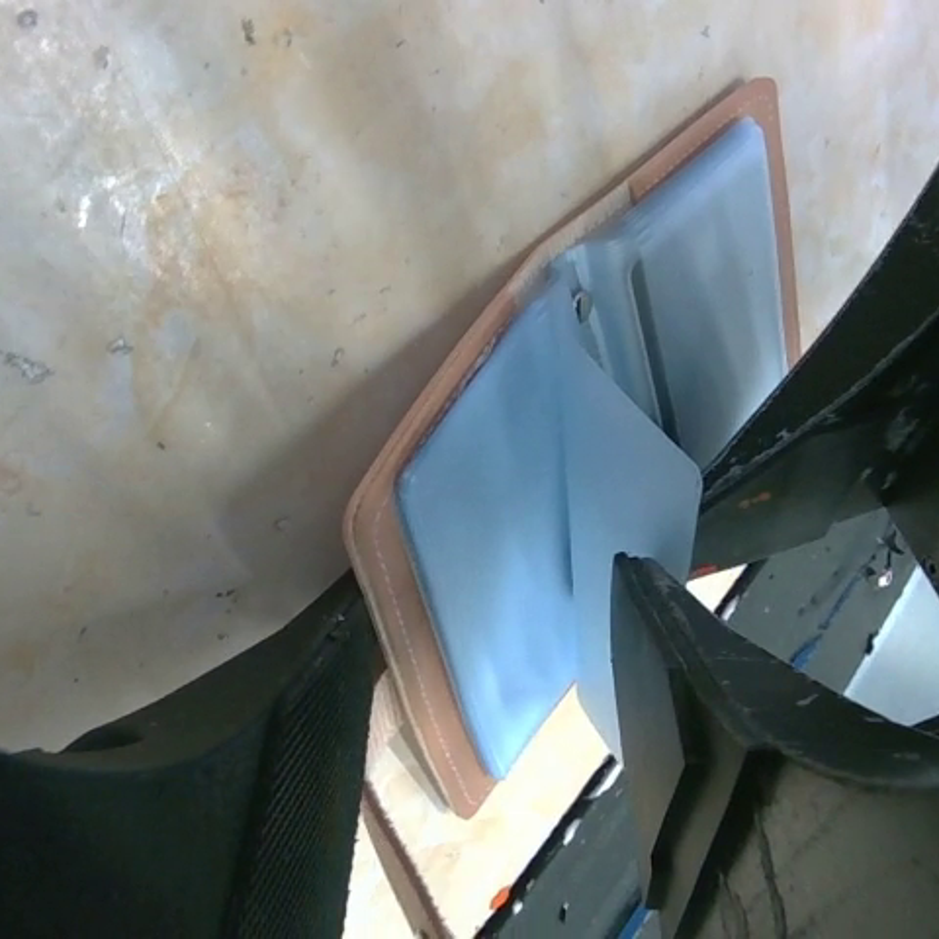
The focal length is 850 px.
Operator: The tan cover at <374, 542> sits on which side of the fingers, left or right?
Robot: left
